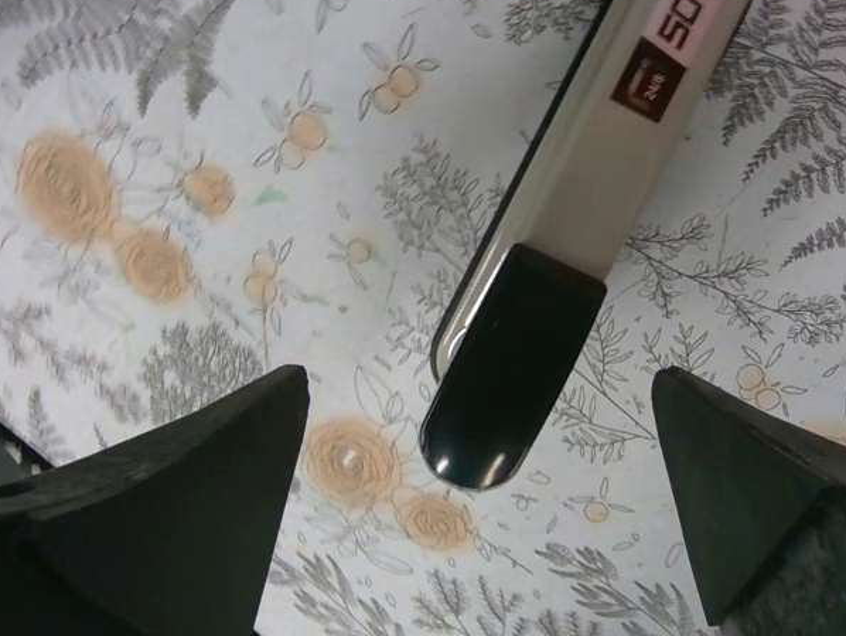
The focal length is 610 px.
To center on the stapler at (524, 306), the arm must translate right.
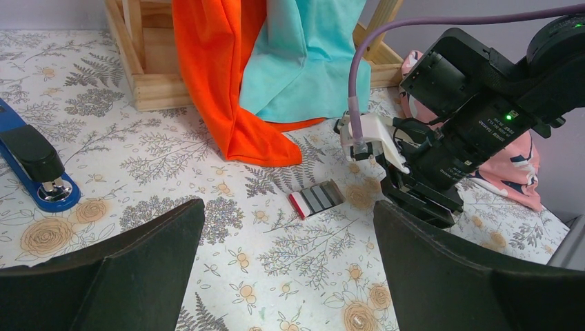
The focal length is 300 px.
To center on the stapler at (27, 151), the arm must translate left.
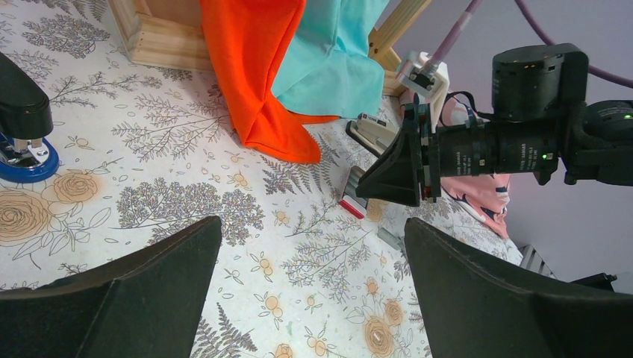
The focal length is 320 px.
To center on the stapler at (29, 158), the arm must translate left.
